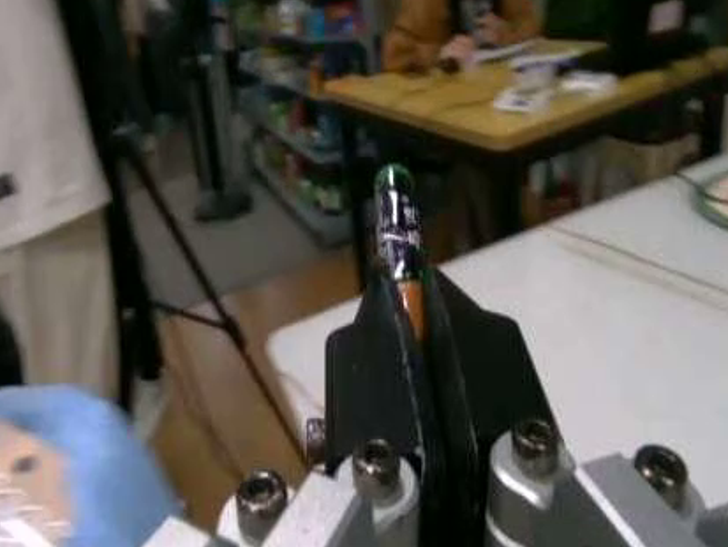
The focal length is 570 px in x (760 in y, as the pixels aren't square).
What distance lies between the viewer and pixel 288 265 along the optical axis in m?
2.993

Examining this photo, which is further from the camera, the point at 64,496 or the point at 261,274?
the point at 261,274

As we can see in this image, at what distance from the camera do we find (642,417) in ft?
1.590

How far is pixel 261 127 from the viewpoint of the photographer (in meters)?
4.317

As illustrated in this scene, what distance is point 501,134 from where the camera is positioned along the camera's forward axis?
50.38 inches

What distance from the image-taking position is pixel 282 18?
3.480m

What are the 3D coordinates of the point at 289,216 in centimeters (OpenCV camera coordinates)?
(-46.9, -27.1, 360.0)

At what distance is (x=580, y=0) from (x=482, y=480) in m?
2.725

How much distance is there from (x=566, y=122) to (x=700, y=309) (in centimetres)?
81.0

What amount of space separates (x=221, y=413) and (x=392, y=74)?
1.106m

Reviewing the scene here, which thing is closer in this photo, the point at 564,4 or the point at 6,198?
the point at 6,198

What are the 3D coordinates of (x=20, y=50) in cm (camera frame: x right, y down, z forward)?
(-57.7, -28.0, 94.4)

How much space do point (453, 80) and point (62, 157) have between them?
120.6 centimetres

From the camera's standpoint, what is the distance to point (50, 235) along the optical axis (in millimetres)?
1015

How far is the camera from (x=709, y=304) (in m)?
0.589

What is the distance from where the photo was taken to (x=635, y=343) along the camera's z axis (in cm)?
56.3

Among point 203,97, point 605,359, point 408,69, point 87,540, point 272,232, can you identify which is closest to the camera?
point 87,540
